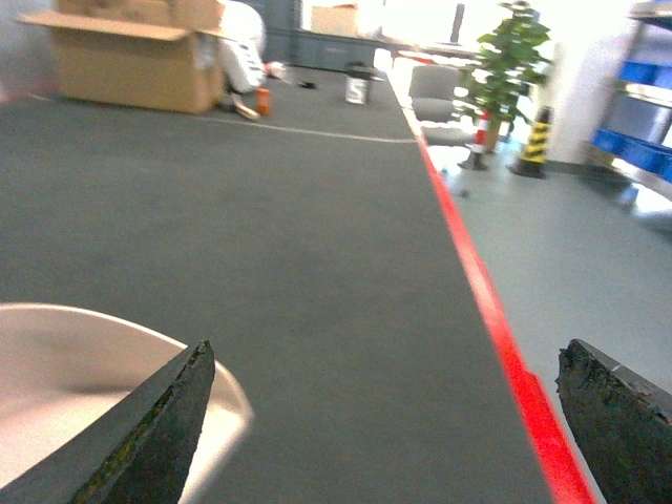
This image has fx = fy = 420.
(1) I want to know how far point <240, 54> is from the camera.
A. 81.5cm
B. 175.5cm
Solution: B
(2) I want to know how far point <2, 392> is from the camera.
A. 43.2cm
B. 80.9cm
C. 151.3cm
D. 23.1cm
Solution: D
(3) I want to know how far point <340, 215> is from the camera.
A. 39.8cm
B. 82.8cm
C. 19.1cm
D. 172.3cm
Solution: B
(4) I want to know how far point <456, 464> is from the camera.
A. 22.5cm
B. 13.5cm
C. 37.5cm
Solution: C
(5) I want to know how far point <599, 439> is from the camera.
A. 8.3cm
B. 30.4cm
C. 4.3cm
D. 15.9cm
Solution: A
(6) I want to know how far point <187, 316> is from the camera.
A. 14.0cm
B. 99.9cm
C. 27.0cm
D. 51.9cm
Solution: D
